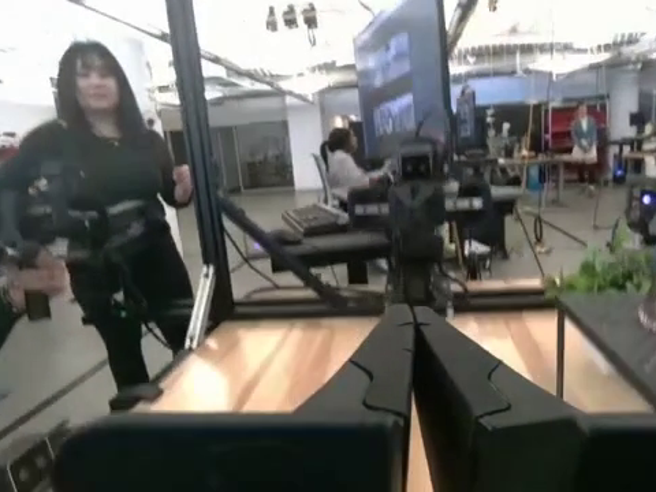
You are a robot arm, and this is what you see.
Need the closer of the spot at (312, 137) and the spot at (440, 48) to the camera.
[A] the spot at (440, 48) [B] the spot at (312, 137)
A
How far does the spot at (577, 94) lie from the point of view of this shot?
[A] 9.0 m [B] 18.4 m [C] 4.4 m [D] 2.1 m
C
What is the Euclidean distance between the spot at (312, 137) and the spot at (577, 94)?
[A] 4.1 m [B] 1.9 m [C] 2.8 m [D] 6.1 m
C
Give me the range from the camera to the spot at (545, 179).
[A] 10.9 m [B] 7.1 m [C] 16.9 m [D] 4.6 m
D
